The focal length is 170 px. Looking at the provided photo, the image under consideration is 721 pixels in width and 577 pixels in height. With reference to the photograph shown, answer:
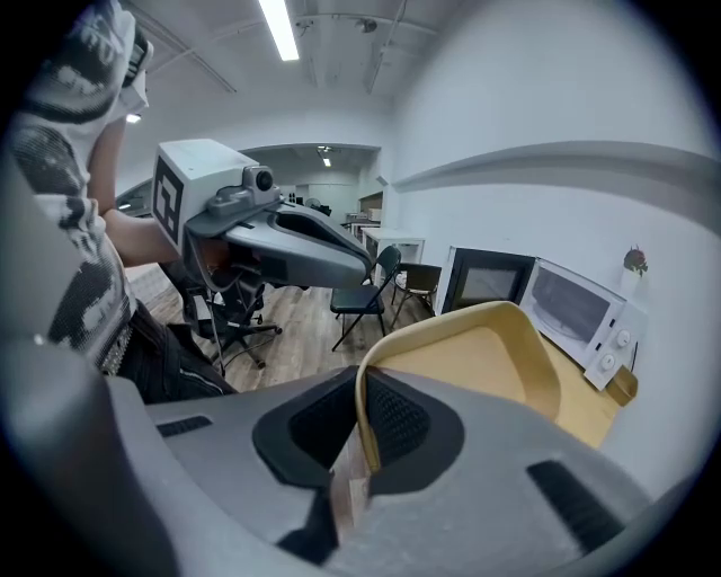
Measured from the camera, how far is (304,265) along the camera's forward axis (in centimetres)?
11.1

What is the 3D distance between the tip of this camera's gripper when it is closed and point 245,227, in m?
0.126

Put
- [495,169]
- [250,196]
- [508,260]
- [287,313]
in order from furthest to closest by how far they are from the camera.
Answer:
1. [287,313]
2. [495,169]
3. [508,260]
4. [250,196]

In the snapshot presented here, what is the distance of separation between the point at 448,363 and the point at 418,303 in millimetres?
2050

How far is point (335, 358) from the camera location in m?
1.249

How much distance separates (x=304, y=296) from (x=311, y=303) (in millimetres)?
184

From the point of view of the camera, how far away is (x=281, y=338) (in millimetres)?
1398

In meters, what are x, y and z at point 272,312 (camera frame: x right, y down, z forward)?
(-0.974, 0.304, 1.718)

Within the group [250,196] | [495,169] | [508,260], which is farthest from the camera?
[495,169]

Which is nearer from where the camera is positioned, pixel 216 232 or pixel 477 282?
pixel 216 232

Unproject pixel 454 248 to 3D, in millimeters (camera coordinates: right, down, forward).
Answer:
(267, -104, 446)

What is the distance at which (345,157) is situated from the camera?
162.72 inches

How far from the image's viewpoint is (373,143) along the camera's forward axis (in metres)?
2.410

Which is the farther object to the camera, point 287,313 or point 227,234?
point 287,313

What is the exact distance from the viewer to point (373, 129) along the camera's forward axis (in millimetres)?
2289

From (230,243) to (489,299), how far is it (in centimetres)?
70.3

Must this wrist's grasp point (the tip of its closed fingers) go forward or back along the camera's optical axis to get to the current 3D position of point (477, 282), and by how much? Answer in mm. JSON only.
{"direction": "forward", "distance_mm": 389}

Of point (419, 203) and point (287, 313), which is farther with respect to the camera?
point (419, 203)

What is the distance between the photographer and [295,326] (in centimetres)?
155.9

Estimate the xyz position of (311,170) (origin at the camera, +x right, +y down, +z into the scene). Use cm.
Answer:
(-140.8, -322.6, 417.5)

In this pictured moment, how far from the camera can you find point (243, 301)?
15.4 centimetres

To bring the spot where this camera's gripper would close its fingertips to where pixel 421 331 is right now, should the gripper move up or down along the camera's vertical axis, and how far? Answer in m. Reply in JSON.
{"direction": "up", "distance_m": 0.019}

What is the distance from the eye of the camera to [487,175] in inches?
36.52

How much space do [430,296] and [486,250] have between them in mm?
1100

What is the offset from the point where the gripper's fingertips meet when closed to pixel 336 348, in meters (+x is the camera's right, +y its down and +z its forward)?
(-0.200, 0.475, 1.237)

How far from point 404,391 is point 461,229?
61.90 inches

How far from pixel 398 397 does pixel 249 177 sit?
7.50 inches
